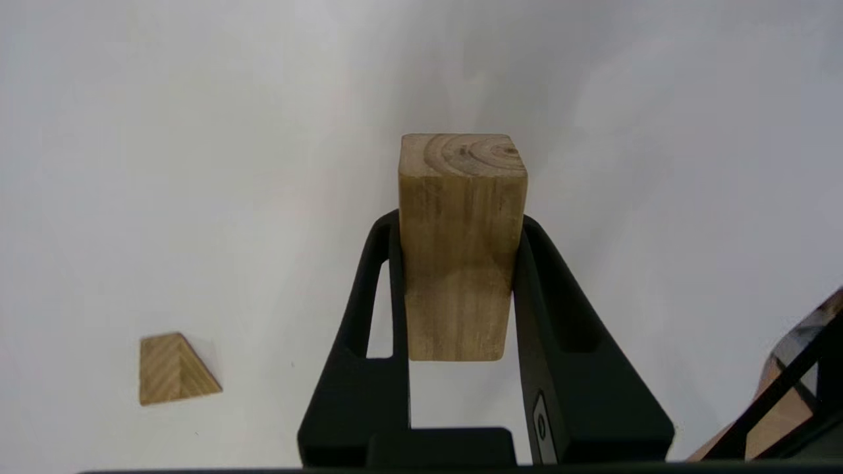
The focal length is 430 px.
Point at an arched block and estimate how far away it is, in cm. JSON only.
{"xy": [460, 246], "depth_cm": 10.1}
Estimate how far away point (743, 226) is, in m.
0.179
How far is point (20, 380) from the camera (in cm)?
24.6
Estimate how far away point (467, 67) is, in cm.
15.0
